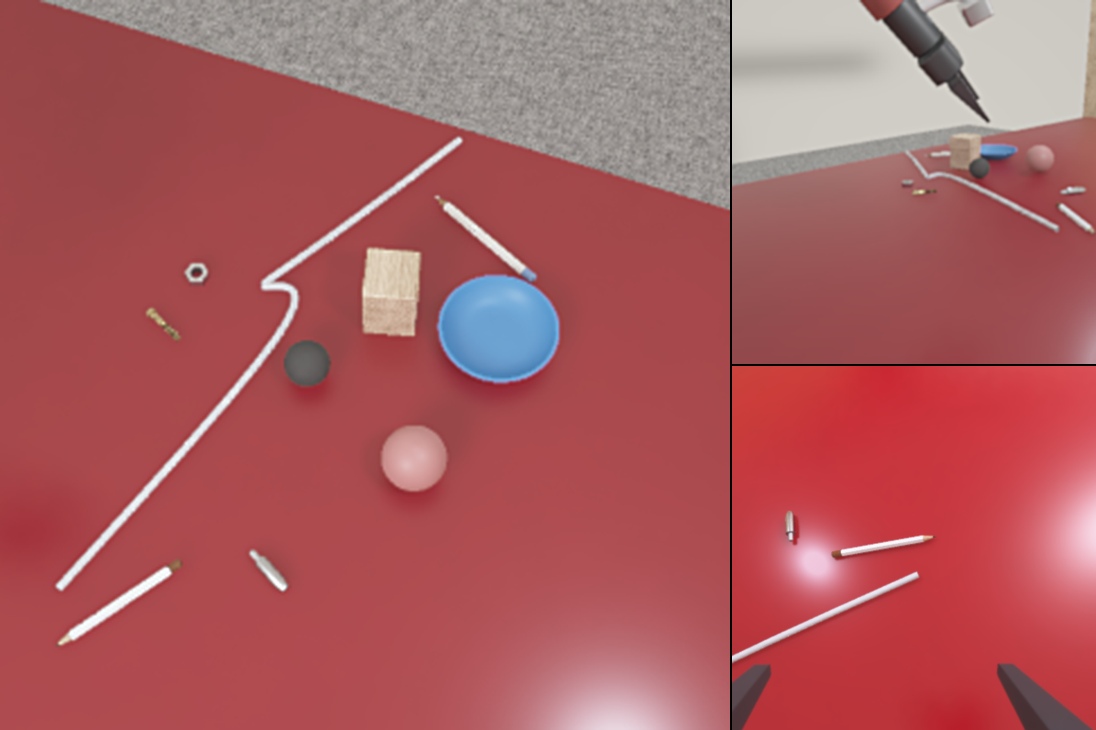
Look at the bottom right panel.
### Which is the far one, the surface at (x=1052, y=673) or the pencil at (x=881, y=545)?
pencil at (x=881, y=545)

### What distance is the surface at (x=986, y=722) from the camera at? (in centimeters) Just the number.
23.6

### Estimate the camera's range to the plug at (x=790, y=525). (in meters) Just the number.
0.347

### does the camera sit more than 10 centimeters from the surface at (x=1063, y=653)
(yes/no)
yes

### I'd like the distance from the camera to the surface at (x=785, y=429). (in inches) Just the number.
17.9

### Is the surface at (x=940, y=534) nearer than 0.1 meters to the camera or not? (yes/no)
no

